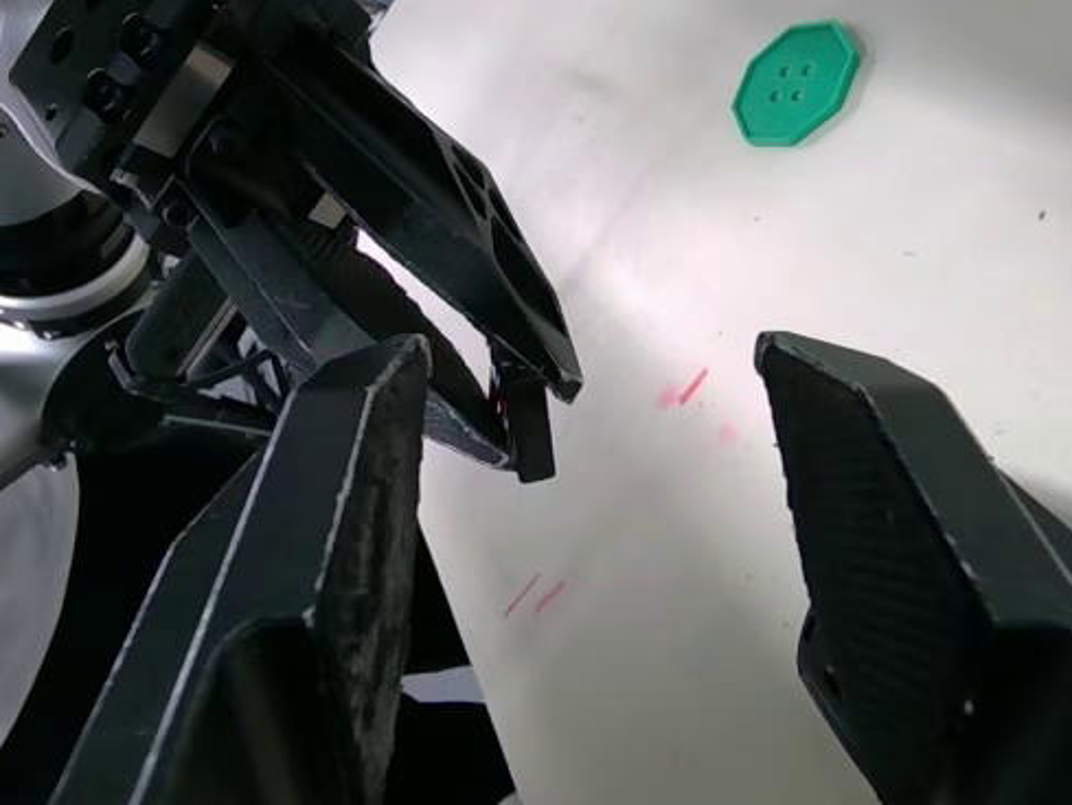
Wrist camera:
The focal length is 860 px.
What's the grasp width for the green disc near [799, 82]?
=> Around 4.4 cm, I'd say.
